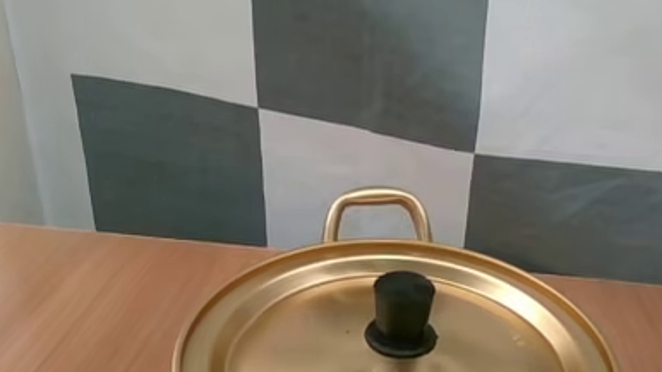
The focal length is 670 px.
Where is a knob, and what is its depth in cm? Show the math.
Position in the image: (402, 333)
Edges: (401, 271), (401, 357)
Size in pixels = 357 - 271 = 86 px
Actual size ≈ 3.3 cm
Depth = focal length × actual size / size in pixels = 670 × 3.3 / 86 = 25.7 cm
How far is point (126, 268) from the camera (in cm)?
42.7
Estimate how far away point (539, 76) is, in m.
0.43
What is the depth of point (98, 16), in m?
0.46
